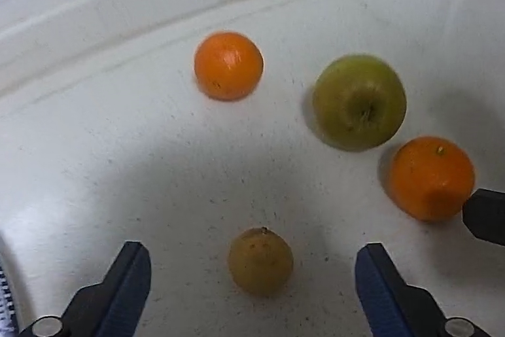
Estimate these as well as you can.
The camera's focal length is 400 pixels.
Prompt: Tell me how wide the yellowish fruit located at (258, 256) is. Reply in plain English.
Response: The yellowish fruit located at (258, 256) has a width of 2.6 cm.

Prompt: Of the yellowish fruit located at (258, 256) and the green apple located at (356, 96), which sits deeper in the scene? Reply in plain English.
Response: Of the pair the yellowish fruit located at (258, 256) and the green apple located at (356, 96), the one farther out is the green apple.

